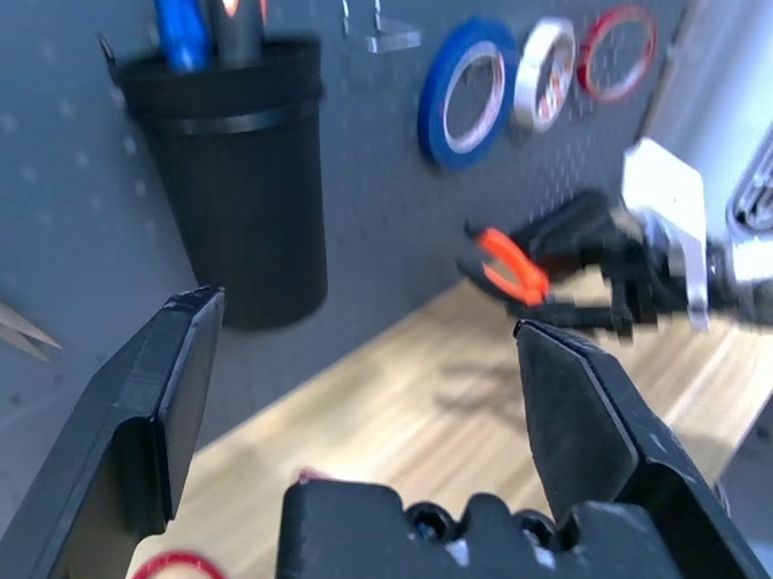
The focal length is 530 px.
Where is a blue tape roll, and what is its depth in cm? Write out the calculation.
Pixel: (479, 40)
Edge pixels: (438, 164), (499, 22)
Size in pixels = √((499 - 438)² + (164 - 22)²) = 155 px
True size ≈ 12.2 cm
Distance = focal length × true size / size in pixels = 530 × 12.2 / 155 = 41.7 cm
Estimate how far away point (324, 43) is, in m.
0.324
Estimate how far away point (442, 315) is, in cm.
57.0
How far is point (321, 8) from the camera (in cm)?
31.3
